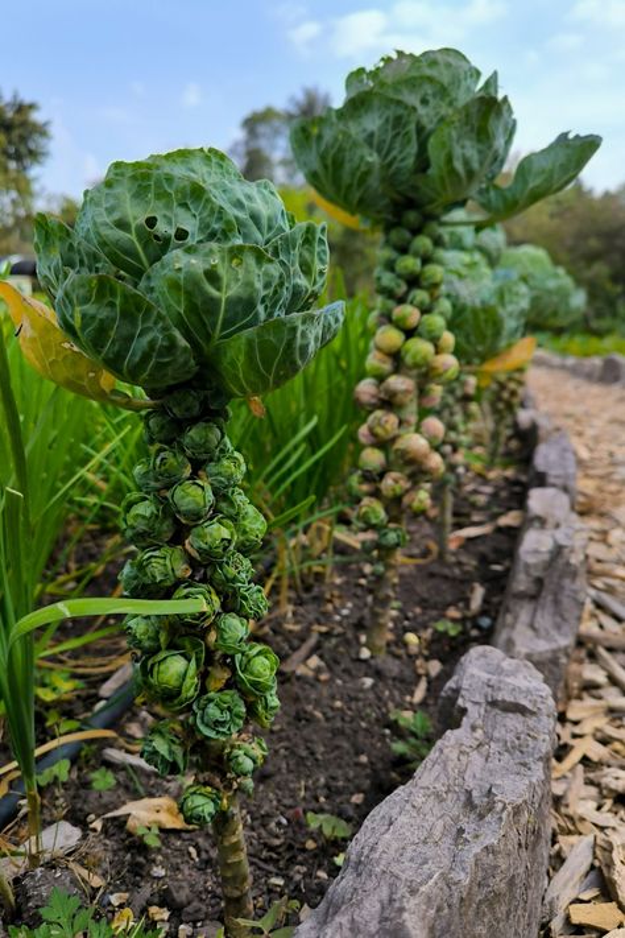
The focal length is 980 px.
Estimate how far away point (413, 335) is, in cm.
103.8
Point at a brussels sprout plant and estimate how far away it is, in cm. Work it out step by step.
Position in the image: (413, 191)
Edges: (376, 651), (439, 49)
Apparent span = sqrt((439 - 376)**2 + (651 - 49)**2) = 605 px
Actual span ~ 62.6 cm
Distance from the camera = focal length * actual span / apparent span = 980 * 62.6 / 605 = 101.4 cm
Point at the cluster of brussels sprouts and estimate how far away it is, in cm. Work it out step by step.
Position in the image: (215, 639)
Edges: (183, 393), (211, 821)
Apparent span = sqrt((211 - 183)**2 + (821 - 393)**2) = 429 px
Actual span ~ 29.3 cm
Distance from the camera = focal length * actual span / apparent span = 980 * 29.3 / 429 = 66.9 cm
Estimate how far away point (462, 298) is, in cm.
140.7
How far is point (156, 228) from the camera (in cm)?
62.2
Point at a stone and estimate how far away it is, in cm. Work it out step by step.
Position in the image: (555, 465)
Edges: (551, 434), (571, 503)
Apparent span = sqrt((571 - 551)**2 + (503 - 434)**2) = 72 px
Actual span ~ 12.4 cm
Distance from the camera = focal length * actual span / apparent span = 980 * 12.4 / 72 = 168.8 cm
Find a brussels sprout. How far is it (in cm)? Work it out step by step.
Position in the image: (173, 674)
Edges: (156, 699), (198, 639)
Apparent span = sqrt((198 - 156)**2 + (699 - 639)**2) = 73 px
Actual span ~ 4.9 cm
Distance from the camera = focal length * actual span / apparent span = 980 * 4.9 / 73 = 65.8 cm
